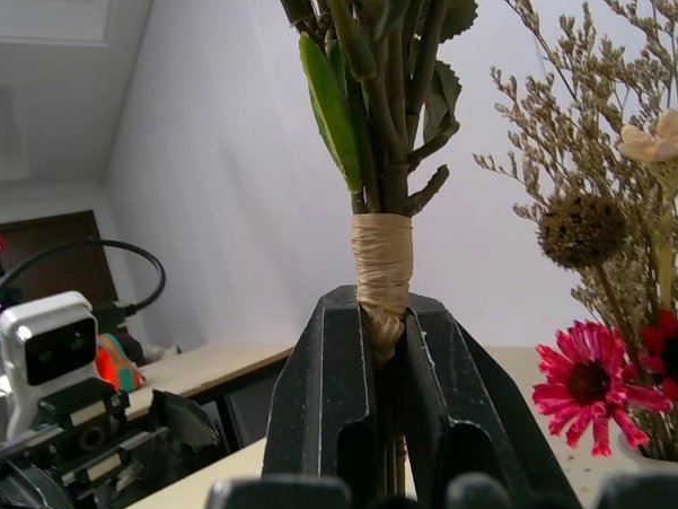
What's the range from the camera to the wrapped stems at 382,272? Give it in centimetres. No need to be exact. 8cm.
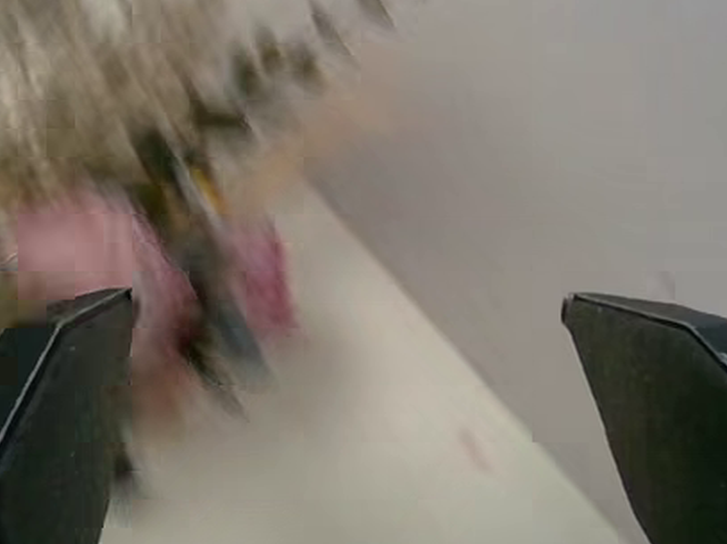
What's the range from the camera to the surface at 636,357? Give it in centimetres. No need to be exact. 9cm.
